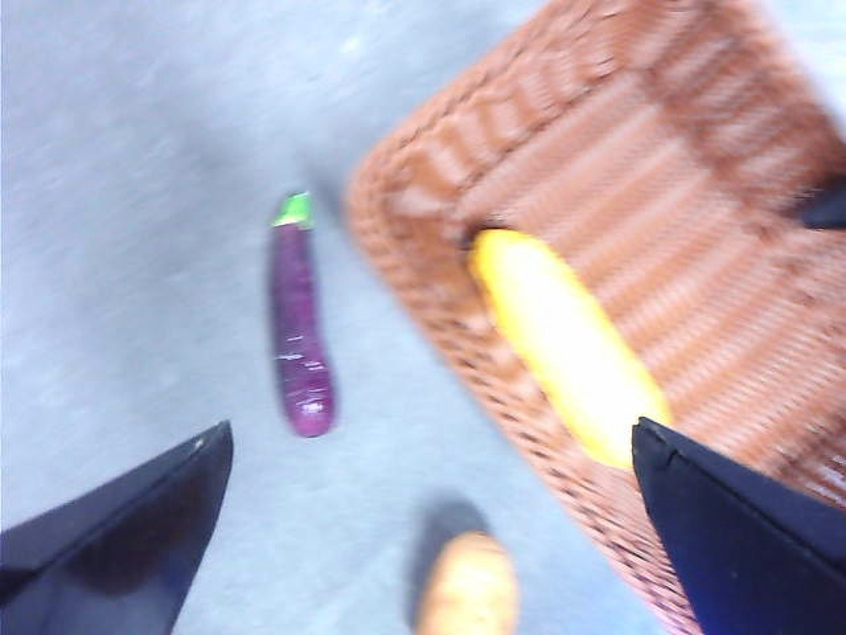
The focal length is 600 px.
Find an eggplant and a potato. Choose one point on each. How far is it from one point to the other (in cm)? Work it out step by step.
Eggplant: pixel (302, 351), depth ≈ 38.6 cm
Potato: pixel (468, 590), depth ≈ 35.8 cm
Offset in the image plane ≈ 17.6 cm
Depth offset = 38.6 - 35.8 = 2.8 cm
Total distance = √(offset in the image plane² + depth offset²) = √(17.6² + 2.8²) = 17.8 cm
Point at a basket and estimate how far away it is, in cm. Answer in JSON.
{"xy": [739, 197], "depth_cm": 37.4}
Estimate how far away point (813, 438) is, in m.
0.37
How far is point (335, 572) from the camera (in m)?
0.40
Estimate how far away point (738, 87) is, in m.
0.34
